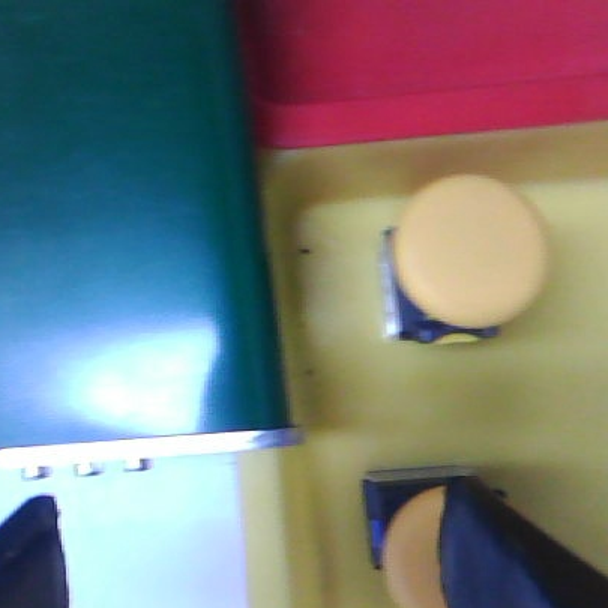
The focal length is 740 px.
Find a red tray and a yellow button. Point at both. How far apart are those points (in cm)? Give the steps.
Red tray: at (344, 71), depth ~ 26.4 cm
Yellow button: at (467, 243), depth ~ 18.6 cm
Difference in the image plane ~ 7.5 cm
Depth difference = 26.4 - 18.6 = 7.8 cm
Straight-line distance = sqrt(difference in the image plane**2 + depth difference**2) = sqrt(7.5**2 + 7.8**2) = 10.8 cm
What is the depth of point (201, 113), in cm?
20.1
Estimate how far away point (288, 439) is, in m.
0.198
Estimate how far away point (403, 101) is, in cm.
23.3
